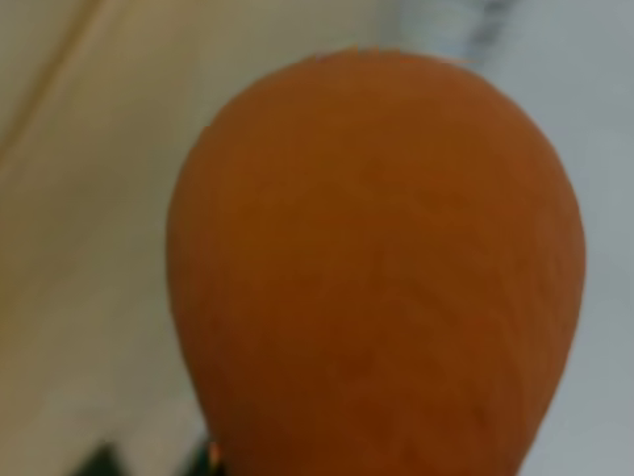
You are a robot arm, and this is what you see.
Say the depth of the point at 347,24.
[A] 1205 mm
[B] 222 mm
[C] 685 mm
[D] 390 mm
[D]

How distant is the point at 104,67 from the point at 120,86?
[A] 43 mm
[B] 14 mm
[C] 75 mm
[D] 25 mm
[B]

Camera-to-point at 612,276 range?
[A] 1647 mm
[B] 352 mm
[C] 762 mm
[B]

What is the Euclidean distance between the point at 547,67 and the point at 112,63?
[A] 92 mm
[B] 223 mm
[C] 143 mm
[B]

Compute the depth of the point at 547,67 in camera coordinates.
[A] 181 mm
[B] 738 mm
[C] 366 mm
[C]

Depth of the point at 112,63 from the viewer?
[A] 426 mm
[B] 788 mm
[C] 230 mm
[D] 1458 mm
[A]

